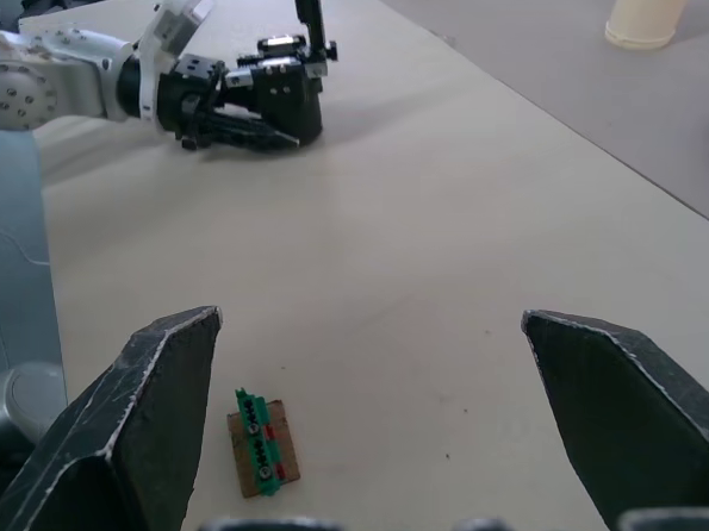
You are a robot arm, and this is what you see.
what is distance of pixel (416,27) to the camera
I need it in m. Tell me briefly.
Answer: The depth of pixel (416,27) is 0.511 meters.
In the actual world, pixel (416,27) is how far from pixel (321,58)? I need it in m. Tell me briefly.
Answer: The distance from pixel (416,27) to pixel (321,58) is 0.214 meters.
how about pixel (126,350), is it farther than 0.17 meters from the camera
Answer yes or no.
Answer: no
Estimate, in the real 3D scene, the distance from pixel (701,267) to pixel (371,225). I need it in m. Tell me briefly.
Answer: The segment joining pixel (701,267) and pixel (371,225) has a length of 0.199 meters.
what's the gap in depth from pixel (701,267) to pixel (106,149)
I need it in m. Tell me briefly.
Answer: Pixel (106,149) sits deeper in the scene than pixel (701,267), by 0.110 meters.
